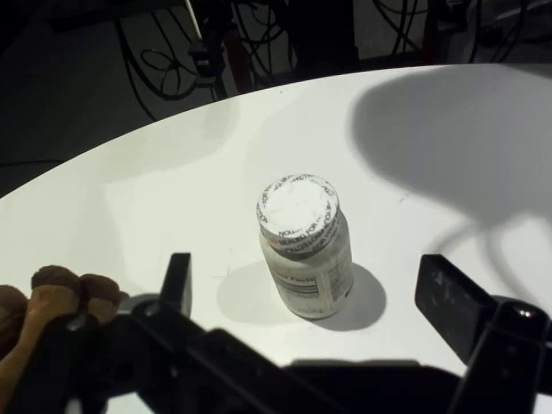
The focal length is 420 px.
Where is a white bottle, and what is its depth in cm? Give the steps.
Position in the image: (308, 267)
Endpoints: (265, 260), (348, 233)
Size in pixels = √((348 − 265)² + (260 − 233)²) = 87 px
Actual size ≈ 4.4 cm
Depth = focal length × actual size / size in pixels = 420 × 4.4 / 87 = 21.2 cm
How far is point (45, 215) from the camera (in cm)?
39.2
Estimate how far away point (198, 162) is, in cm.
37.7
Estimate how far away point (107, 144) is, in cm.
43.2
